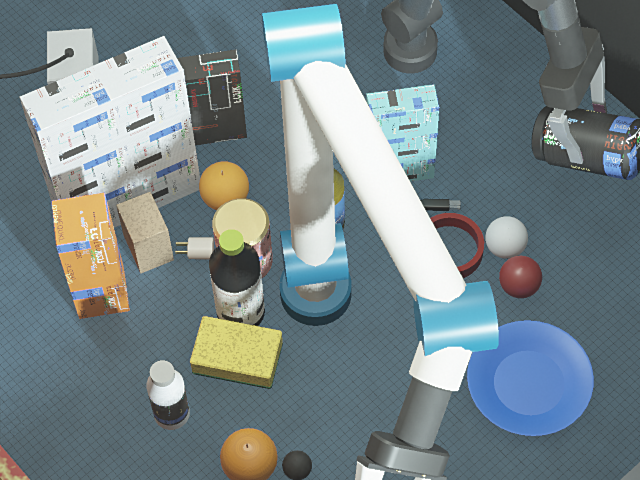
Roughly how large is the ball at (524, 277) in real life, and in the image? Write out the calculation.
Physical size ≈ 5.5 cm
Endpoints: (499, 277), (541, 277)
Apparent size = 541 − 499 = 42 px
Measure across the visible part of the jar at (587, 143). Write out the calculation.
Physical size ≈ 7.7 cm
Endpoints: (582, 170), (593, 111)
Apparent size = √((593 − 582)² + (170 − 111)²) = 60 px
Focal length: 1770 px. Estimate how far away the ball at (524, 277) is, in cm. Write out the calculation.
Depth = focal length × physical size ÷ apparent size = 1770 × 5.5 ÷ 42 = 231.8 cm
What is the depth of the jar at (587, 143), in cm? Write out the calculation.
Depth = focal length × physical size ÷ apparent size = 1770 × 7.7 ÷ 60 = 227.2 cm
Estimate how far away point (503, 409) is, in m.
2.28
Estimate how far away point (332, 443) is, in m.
2.27
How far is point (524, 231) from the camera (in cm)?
235.7
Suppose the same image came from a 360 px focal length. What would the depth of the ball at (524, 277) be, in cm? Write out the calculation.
Depth = focal length × physical size ÷ apparent size = 360 × 5.5 ÷ 42 = 47.1 cm
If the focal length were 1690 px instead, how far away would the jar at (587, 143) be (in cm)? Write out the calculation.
Depth = focal length × physical size ÷ apparent size = 1690 × 7.7 ÷ 60 = 216.9 cm
